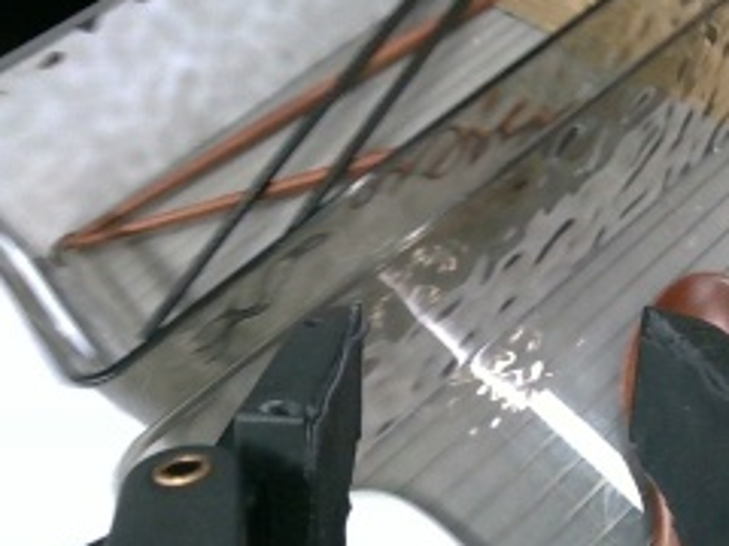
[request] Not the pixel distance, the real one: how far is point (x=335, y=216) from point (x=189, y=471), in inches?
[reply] My estimate is 4.5in.
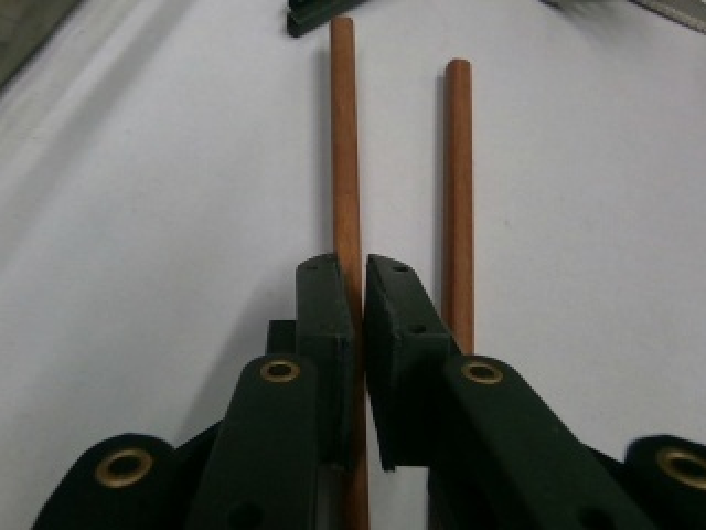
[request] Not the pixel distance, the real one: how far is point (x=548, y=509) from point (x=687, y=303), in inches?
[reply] My estimate is 4.6in.
